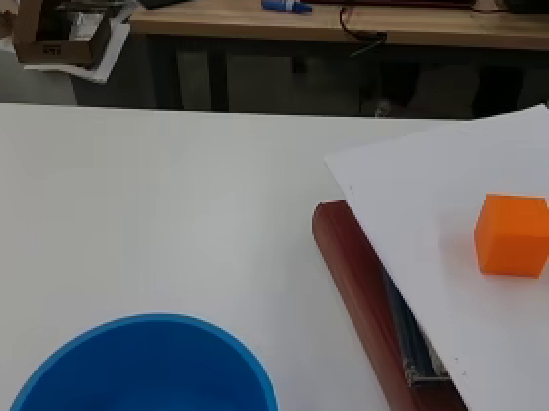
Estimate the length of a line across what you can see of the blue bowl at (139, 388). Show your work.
Actual size ≈ 15.5 cm
Edges: (26, 383), (269, 383)
Size in pixels = 269 - 26 = 243 px
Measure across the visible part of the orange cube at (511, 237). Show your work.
Actual size ≈ 5.6 cm
Edges: (510, 274), (513, 195)
Size in pixels = √((513 - 510)² + (274 - 195)²) = 79 px
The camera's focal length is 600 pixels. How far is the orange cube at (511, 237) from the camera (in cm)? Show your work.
Depth = focal length × actual size / size in pixels = 600 × 5.6 / 79 = 42.5 cm
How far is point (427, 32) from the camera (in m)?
1.198
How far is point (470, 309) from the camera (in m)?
0.409
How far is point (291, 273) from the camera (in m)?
0.574
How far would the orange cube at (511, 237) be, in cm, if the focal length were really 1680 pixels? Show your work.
Depth = focal length × actual size / size in pixels = 1680 × 5.6 / 79 = 119.1 cm
